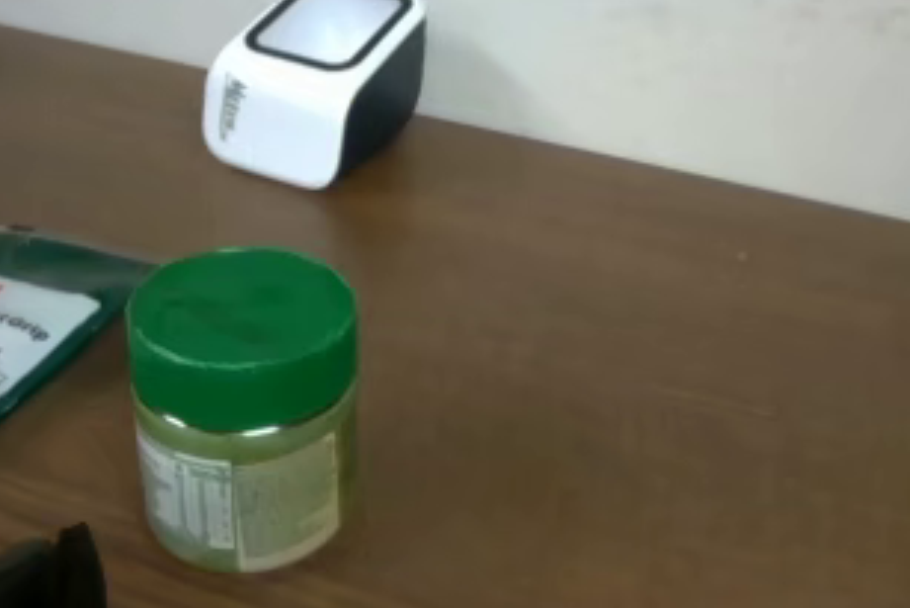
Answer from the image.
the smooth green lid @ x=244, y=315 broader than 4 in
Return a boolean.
false
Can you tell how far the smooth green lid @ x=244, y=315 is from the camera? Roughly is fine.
About 11 in from the camera.
